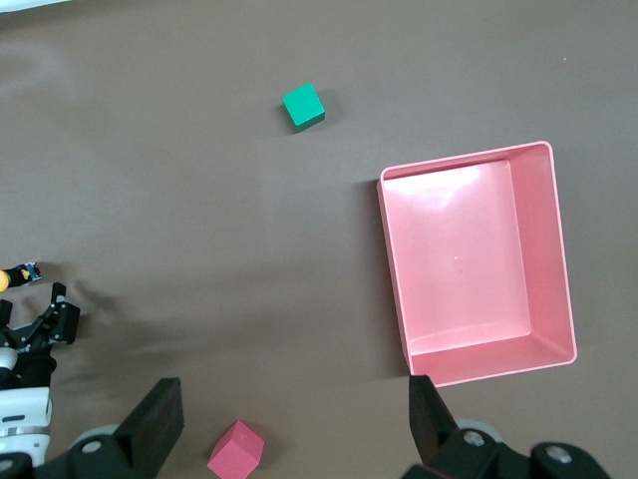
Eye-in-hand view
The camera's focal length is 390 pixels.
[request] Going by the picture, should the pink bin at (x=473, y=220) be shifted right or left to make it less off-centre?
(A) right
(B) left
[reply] (B)
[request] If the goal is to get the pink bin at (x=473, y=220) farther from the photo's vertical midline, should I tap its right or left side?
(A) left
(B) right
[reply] (A)
